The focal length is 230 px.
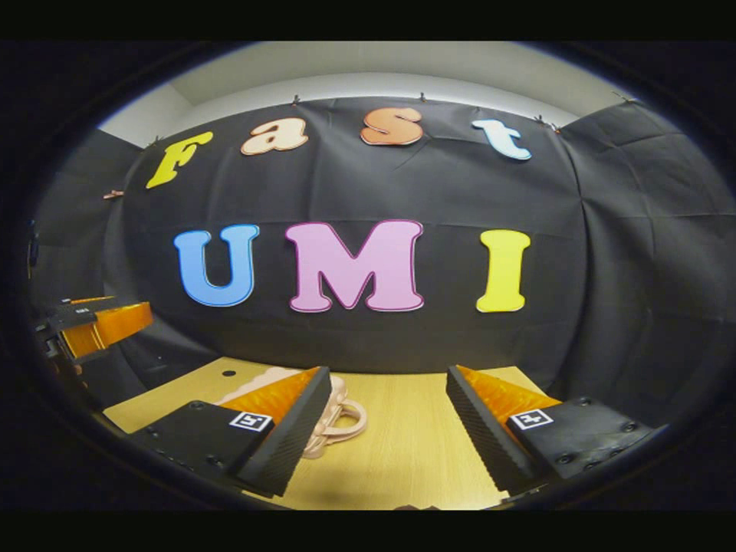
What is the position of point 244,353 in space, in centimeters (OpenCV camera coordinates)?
(-44.2, 29.8, 68.6)

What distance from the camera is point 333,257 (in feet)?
1.990

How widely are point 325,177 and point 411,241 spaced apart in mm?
318

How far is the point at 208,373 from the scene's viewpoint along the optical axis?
1.876 feet

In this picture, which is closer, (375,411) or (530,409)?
(530,409)

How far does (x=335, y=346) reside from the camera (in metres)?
0.651

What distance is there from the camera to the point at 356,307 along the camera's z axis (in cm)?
62.6

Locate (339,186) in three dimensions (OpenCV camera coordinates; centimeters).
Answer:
(-8.2, -27.9, 58.8)

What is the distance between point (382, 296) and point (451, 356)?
304mm

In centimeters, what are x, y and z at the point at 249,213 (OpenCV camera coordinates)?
(-36.4, -22.3, 61.3)

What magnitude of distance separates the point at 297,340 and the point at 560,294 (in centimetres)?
89.5

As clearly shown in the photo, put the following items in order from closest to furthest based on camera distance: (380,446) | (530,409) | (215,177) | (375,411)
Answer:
(530,409)
(380,446)
(375,411)
(215,177)

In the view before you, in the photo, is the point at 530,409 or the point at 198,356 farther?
the point at 198,356

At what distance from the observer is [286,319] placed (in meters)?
0.649

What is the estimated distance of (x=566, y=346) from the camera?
59.6 centimetres

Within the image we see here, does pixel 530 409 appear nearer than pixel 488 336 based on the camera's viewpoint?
Yes

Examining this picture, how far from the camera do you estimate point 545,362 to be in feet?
2.008

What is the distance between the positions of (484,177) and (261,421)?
0.744 m

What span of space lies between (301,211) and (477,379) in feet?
2.025

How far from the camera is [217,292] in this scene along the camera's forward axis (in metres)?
0.646

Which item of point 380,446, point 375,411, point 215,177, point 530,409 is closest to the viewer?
point 530,409

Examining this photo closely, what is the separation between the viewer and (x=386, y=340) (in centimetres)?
63.7

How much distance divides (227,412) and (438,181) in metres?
0.676
